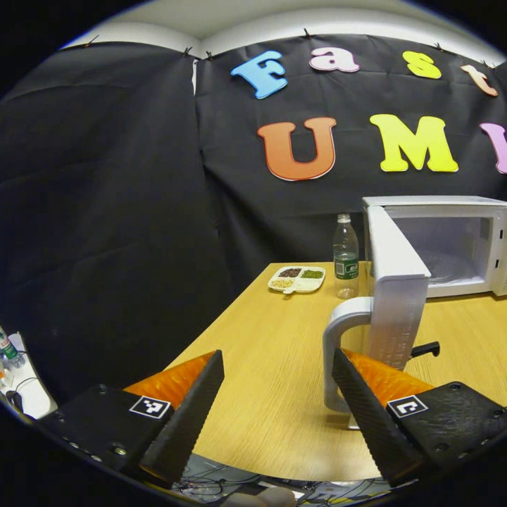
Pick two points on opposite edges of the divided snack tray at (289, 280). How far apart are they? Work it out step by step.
Physical size ~ 15.1 cm
Edge pixels: (270, 279), (324, 279)
Size in pixels = 324 - 270 = 54 px
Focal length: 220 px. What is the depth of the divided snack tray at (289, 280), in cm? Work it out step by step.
Depth = focal length * physical size / size in pixels = 220 * 15.1 / 54 = 61.5 cm
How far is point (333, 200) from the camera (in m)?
0.777
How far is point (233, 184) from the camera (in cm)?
81.6
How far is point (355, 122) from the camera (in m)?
0.685
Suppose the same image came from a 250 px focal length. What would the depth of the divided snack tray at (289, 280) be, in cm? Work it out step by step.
Depth = focal length * physical size / size in pixels = 250 * 15.1 / 54 = 69.9 cm
